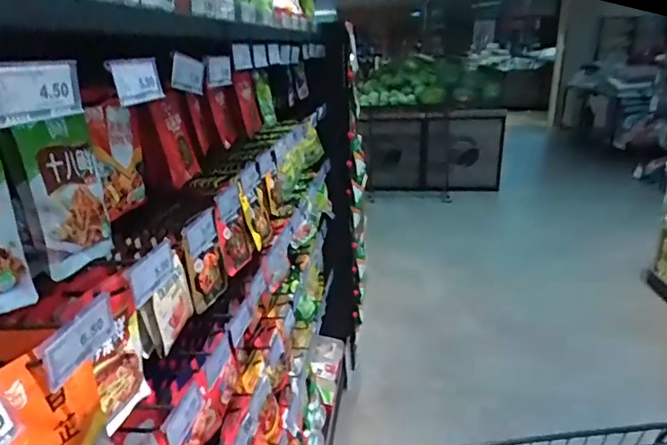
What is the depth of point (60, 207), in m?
0.585
